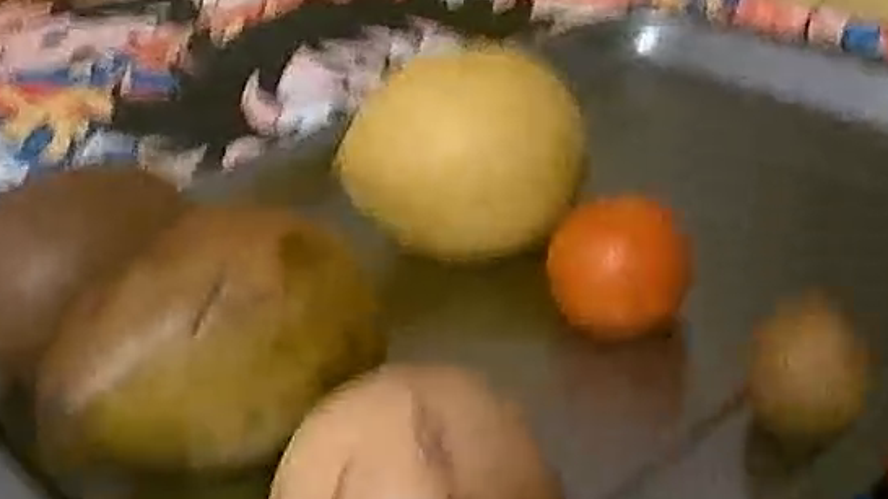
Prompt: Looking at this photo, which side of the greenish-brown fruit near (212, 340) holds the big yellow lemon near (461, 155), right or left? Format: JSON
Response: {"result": "right"}

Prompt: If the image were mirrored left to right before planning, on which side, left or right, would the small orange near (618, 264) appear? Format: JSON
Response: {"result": "left"}

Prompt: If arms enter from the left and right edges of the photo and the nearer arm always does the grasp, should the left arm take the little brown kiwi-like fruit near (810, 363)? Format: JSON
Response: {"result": "no"}

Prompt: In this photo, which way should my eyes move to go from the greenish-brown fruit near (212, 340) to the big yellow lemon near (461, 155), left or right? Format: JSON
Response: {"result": "right"}

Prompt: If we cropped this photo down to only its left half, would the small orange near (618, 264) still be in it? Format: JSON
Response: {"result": "no"}

